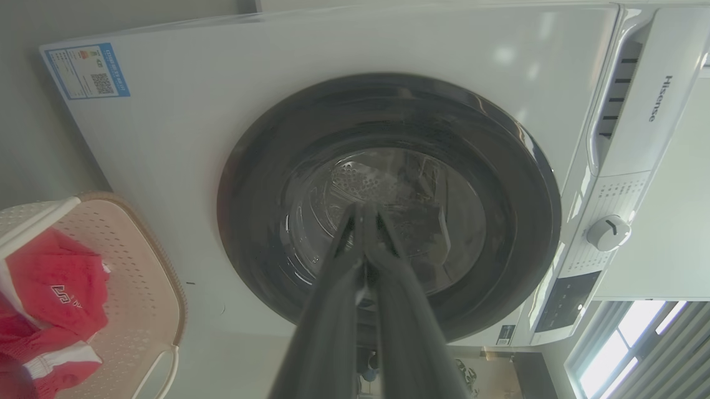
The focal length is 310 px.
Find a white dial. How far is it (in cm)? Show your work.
Position in the image: (609, 231)
Opposite edges: (595, 247), (622, 219)
Apparent size = sqrt((622 - 595)^2 + (247 - 219)^2) = 39 px
Real size ≈ 5.5 cm
Depth = focal length * real size / apparent size = 310 * 5.5 / 39 = 43.7 cm
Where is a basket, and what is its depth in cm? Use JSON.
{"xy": [93, 216], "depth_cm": 39.0}
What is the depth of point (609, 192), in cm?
41.5
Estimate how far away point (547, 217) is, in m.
0.372
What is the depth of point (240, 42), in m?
0.344
